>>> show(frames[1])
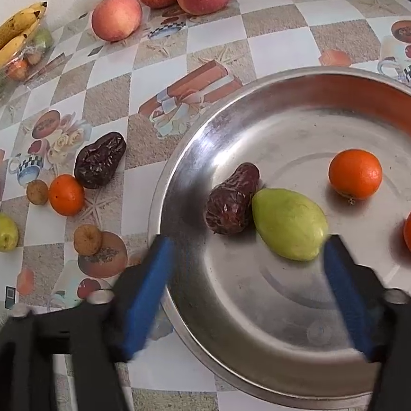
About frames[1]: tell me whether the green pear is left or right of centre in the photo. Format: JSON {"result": "right"}
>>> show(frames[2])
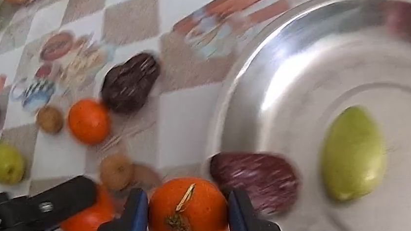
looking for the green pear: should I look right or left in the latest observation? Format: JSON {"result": "right"}
